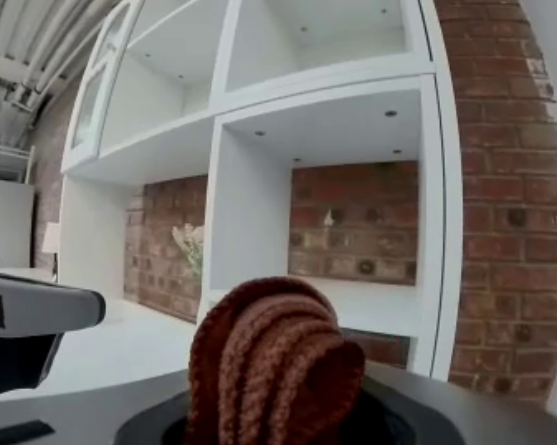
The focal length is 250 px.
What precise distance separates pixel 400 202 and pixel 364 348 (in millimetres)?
338

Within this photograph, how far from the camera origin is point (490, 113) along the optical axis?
415 millimetres

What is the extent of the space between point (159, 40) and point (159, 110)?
0.685ft

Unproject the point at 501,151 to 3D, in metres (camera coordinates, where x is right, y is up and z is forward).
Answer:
(0.463, 0.155, 0.401)

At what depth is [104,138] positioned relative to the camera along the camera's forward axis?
0.565m

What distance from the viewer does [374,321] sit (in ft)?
0.732

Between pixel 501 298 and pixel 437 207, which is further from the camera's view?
pixel 501 298

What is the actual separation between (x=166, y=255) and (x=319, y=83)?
802 mm

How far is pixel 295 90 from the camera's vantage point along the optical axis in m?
0.288

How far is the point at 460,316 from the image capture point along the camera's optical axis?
0.416m

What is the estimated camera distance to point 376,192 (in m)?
0.531

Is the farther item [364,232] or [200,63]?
[200,63]

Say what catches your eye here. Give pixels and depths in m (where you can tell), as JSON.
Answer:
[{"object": "open cubbies", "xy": [342, 225], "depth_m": 0.562}, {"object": "cloth", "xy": [266, 419]}]

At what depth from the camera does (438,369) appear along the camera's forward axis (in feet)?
0.608

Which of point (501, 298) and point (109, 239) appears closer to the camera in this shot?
point (501, 298)

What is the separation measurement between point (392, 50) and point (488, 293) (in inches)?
22.14

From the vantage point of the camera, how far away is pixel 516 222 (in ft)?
1.245

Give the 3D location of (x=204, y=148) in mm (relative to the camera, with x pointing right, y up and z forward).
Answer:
(-154, 153, 497)
